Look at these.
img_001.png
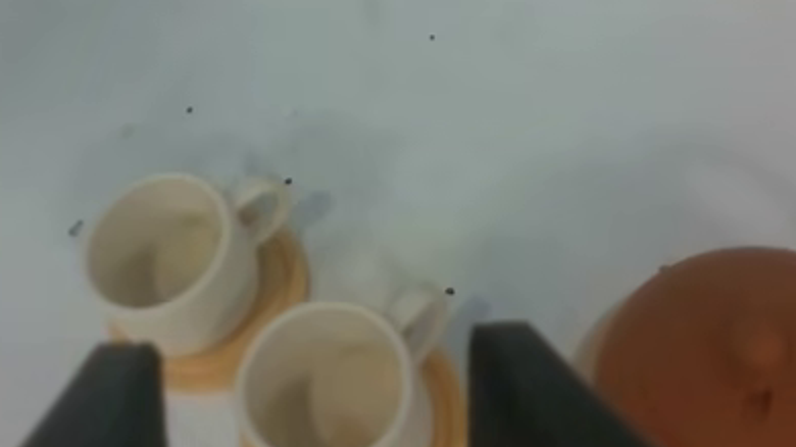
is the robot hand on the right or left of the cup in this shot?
Right
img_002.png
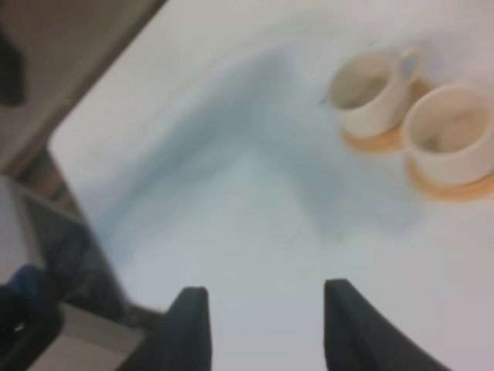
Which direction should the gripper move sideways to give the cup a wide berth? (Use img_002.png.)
Left
